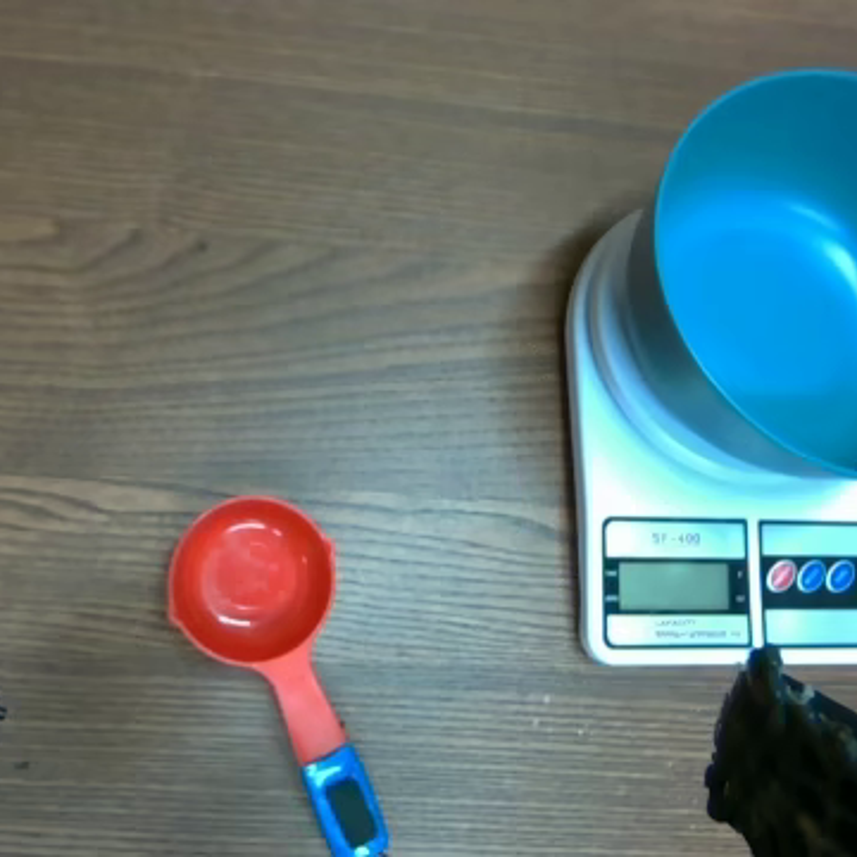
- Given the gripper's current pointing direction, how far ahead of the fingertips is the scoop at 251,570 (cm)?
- 18.5 cm forward.
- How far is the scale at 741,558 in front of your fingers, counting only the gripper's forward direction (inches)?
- 8.2 in more.
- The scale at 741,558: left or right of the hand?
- The scale at 741,558? right.
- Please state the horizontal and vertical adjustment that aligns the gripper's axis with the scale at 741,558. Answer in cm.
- Move 16.5 cm to the right and 12.7 cm down.
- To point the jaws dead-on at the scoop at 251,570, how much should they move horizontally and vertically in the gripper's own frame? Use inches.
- The in-plane displacement from the gripper axis to the scoop at 251,570 amounts to 1.8 in to the left and 4.6 in down.
